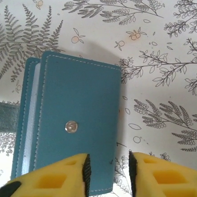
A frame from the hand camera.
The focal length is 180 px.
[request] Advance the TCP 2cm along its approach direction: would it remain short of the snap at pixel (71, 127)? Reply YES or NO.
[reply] YES
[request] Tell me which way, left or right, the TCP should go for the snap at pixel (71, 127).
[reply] Should be left.
